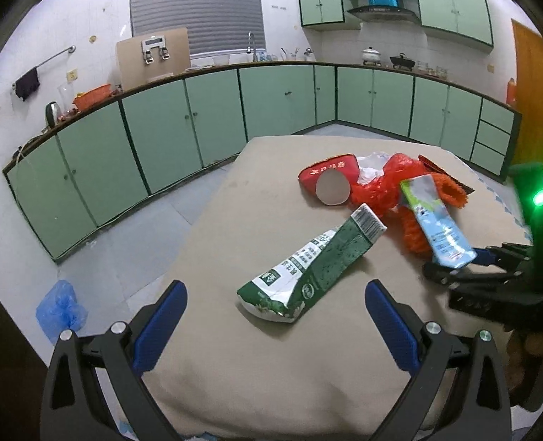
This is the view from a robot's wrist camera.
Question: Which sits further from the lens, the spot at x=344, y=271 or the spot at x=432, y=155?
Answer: spot at x=432, y=155

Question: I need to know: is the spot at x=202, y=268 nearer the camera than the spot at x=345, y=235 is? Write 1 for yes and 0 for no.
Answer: 0

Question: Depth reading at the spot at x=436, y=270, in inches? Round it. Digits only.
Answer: 6

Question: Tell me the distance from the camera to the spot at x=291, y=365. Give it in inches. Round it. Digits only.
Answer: 6

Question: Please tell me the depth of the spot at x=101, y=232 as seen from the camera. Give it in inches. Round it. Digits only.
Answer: 45

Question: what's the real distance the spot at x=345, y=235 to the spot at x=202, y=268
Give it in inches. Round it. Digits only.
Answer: 6

